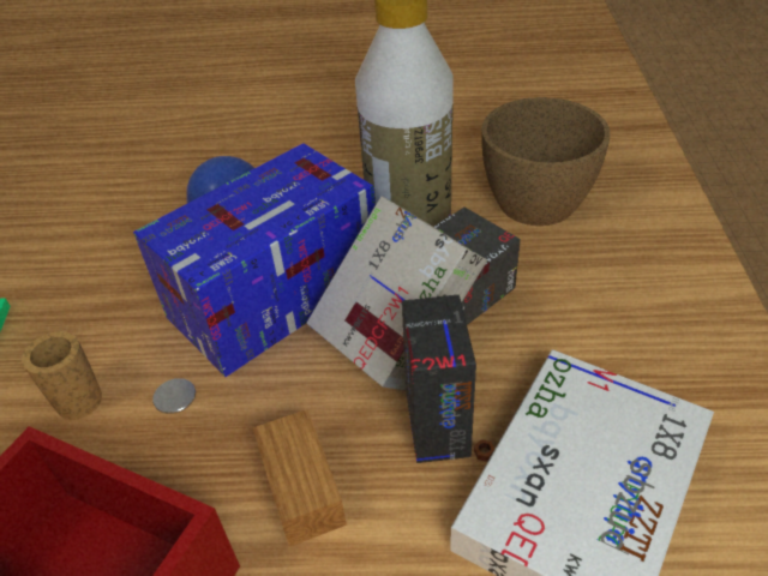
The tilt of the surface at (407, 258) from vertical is 48°.
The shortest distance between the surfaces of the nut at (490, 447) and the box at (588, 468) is 0.004 m.
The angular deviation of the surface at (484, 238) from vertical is 90°.
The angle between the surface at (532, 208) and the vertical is 18°.
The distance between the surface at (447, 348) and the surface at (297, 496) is 0.101 m.
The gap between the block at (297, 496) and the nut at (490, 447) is 0.076 m.
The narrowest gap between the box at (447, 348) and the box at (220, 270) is 0.086 m.
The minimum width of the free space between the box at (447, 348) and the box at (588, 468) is 0.014 m.
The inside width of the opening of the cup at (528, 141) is 0.079 m.
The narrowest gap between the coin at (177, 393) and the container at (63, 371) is 0.031 m.
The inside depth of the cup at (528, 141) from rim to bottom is 0.060 m.
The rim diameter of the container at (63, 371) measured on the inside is 0.022 m.
